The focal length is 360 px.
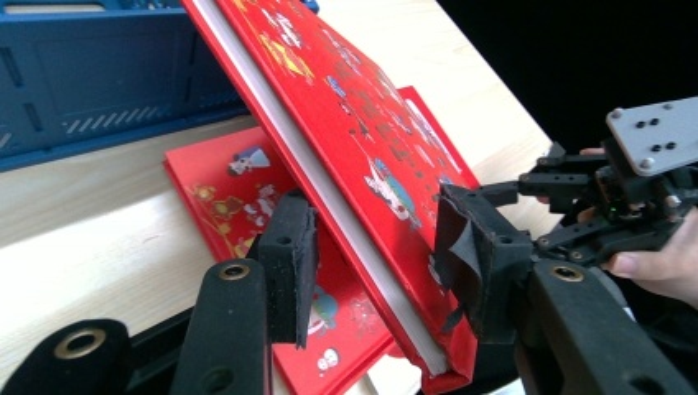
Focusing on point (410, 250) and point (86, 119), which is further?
point (86, 119)

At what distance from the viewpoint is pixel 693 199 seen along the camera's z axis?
0.223m

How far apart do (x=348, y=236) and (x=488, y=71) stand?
0.493 meters

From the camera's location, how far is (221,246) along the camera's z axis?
206 mm

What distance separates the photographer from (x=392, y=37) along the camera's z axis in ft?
1.428

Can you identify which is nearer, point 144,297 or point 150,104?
point 144,297

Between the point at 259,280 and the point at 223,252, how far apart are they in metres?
0.149

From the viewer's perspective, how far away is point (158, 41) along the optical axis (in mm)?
188

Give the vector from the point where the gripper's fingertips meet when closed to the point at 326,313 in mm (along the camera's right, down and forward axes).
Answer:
(-23, 63, 103)

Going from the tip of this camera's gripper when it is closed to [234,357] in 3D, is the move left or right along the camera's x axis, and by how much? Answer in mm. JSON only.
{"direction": "left", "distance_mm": 26}

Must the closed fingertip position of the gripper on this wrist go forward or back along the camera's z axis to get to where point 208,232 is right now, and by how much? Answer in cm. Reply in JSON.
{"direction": "forward", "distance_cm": 9.3}

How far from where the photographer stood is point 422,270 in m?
0.101

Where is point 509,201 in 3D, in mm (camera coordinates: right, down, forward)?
(140, 4, 309)

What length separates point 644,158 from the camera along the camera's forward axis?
0.218 metres

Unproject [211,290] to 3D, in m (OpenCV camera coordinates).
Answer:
(-0.025, 0.017, 0.064)

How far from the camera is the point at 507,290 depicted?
7.9 cm

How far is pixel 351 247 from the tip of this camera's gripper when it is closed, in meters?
0.025

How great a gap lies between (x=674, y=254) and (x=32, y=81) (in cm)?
39.4

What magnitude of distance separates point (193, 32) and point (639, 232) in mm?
309

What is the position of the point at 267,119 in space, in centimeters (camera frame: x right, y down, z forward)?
(-2.2, -2.2, 9.9)

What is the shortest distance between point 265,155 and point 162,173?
0.069 metres

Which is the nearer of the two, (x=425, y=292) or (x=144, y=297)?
(x=425, y=292)

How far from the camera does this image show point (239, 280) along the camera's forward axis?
0.067 m

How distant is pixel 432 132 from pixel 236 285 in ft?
0.976

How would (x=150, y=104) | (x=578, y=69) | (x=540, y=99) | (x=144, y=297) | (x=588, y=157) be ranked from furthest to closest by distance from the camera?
(x=540, y=99)
(x=578, y=69)
(x=588, y=157)
(x=150, y=104)
(x=144, y=297)

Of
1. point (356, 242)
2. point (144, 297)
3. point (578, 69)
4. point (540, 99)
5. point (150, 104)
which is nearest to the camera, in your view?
point (356, 242)

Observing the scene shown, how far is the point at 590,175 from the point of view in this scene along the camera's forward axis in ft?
0.926
